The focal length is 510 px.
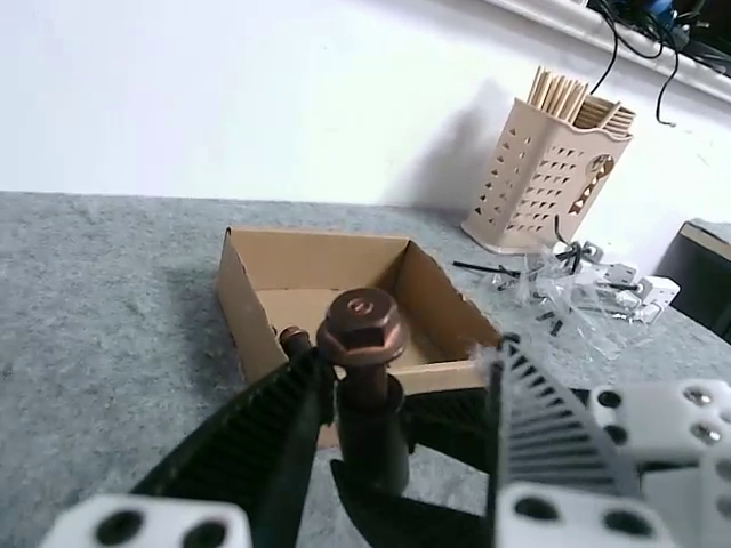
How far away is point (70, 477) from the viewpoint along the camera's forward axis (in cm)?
21.5

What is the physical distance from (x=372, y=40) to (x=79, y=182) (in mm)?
288

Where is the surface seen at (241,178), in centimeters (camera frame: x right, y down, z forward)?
(-11.8, -9.2, 49.2)

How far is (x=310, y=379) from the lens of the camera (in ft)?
0.376

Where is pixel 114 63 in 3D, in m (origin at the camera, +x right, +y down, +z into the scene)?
(-0.186, -0.157, 0.384)

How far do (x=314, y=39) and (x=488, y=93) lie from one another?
238mm

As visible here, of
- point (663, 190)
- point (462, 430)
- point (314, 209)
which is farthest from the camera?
point (663, 190)

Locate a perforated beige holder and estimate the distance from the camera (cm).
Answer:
(554, 171), 55.7 cm

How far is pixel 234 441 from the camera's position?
9.4 centimetres

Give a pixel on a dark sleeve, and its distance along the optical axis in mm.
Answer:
(374, 441), 123 mm

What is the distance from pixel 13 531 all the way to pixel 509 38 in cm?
60.1

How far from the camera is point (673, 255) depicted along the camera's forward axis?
113.4 cm

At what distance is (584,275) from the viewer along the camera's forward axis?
1.804 ft

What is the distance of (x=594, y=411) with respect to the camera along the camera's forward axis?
0.124 m

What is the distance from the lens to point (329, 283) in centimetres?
40.2

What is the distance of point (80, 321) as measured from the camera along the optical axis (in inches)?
11.68

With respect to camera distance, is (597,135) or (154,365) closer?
(154,365)

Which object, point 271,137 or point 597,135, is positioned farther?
point 597,135

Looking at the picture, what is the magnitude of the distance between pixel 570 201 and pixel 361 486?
0.550 metres
